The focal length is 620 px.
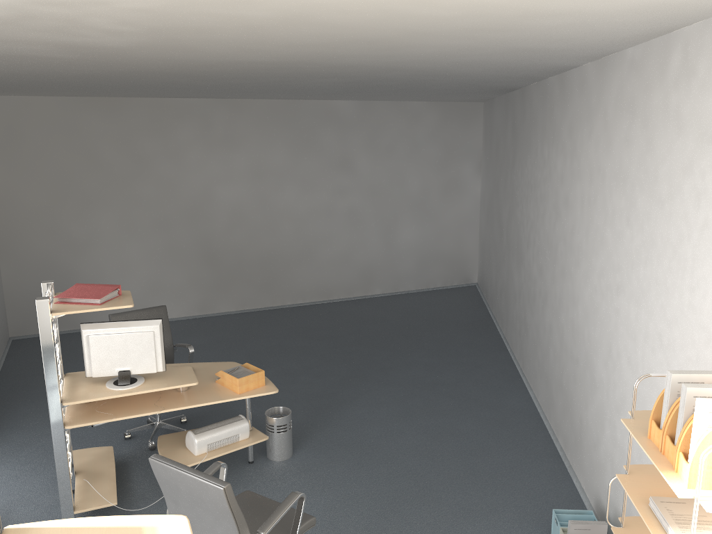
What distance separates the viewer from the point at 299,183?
891cm

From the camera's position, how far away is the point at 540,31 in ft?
9.72

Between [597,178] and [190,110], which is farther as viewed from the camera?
[190,110]

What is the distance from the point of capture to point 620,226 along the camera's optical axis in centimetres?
369

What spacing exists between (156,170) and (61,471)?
4.98 metres

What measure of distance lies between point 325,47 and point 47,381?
2.61 meters

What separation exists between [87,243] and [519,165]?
546 cm

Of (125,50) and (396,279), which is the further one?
(396,279)

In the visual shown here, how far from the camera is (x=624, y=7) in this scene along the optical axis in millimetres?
2411

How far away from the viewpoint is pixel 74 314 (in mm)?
8066

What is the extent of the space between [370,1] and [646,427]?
1.95 m

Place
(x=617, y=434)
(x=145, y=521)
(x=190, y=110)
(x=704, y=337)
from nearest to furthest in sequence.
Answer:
1. (x=145, y=521)
2. (x=704, y=337)
3. (x=617, y=434)
4. (x=190, y=110)

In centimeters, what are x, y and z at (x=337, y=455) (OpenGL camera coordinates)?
(-15, -151, -494)

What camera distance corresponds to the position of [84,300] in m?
3.93

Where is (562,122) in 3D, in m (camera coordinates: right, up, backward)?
(1.68, 1.18, -5.02)

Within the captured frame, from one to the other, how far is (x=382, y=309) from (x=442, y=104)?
10.9 ft

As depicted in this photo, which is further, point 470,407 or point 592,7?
point 470,407

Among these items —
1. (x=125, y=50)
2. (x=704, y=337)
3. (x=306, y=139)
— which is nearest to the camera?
(x=704, y=337)

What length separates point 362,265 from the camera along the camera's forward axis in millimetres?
9554

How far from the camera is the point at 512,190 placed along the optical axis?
7229 mm

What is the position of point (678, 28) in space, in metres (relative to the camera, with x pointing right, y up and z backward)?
(1.52, 1.13, -2.92)

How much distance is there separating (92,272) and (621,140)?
6706mm

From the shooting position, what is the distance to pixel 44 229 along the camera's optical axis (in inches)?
305
